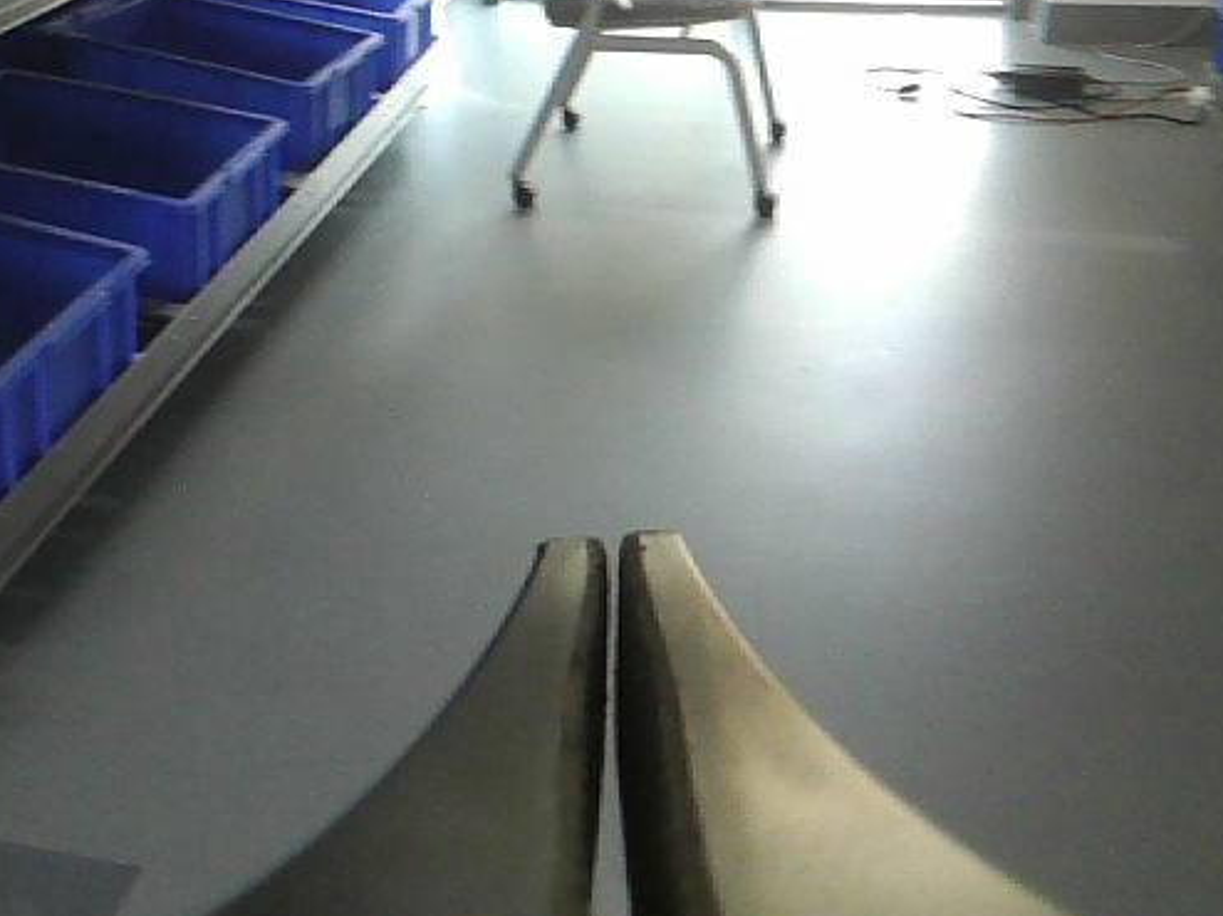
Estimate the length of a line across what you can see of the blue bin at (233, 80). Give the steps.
True size ~ 54.0 cm
Edge pixels: (63, 45), (364, 108)
Apparent size = sqrt((364 - 63)**2 + (108 - 45)**2) = 308 px
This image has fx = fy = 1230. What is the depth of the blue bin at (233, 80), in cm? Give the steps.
Depth = focal length * true size / apparent size = 1230 * 54.0 / 308 = 215.6 cm
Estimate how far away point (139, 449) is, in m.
1.82
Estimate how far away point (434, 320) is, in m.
2.15
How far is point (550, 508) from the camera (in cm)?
166.4
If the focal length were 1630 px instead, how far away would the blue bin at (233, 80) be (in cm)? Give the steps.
Depth = focal length * true size / apparent size = 1630 * 54.0 / 308 = 285.8 cm
